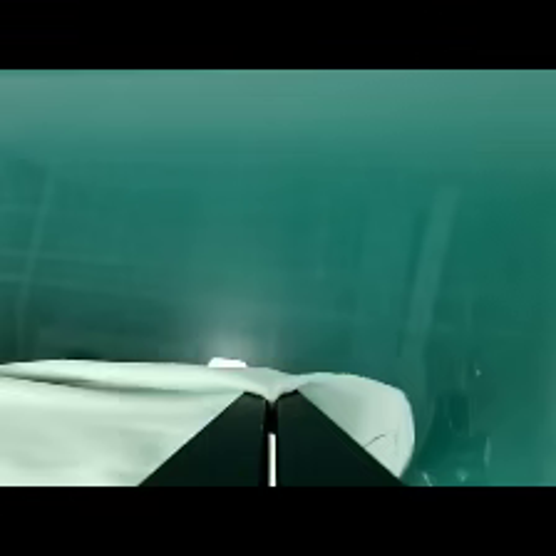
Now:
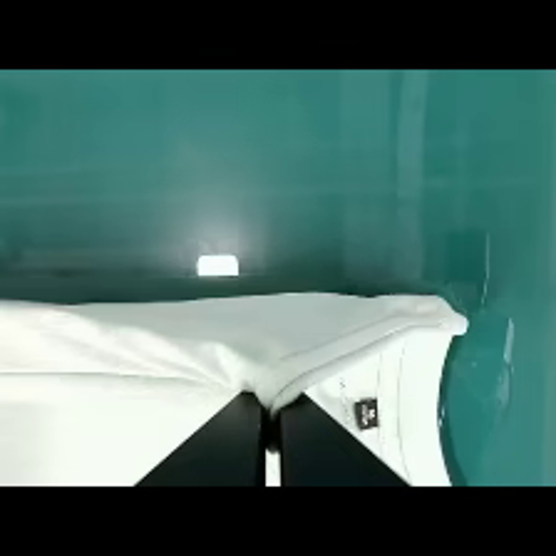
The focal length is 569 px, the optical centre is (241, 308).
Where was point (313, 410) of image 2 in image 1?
on the gripper
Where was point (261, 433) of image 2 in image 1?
on the gripper
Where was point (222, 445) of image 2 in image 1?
on the gripper
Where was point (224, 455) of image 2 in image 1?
on the gripper
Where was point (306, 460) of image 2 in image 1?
on the gripper
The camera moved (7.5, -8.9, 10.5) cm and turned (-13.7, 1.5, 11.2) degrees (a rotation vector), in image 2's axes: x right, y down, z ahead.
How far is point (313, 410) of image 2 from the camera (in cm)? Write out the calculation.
Same point in image 1: it moves with the camera, so can't triangulate
Depth ≈ 14.2 cm
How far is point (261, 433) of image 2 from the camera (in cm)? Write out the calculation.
Same point in image 1: it moves with the camera, so can't triangulate
Depth ≈ 12.9 cm
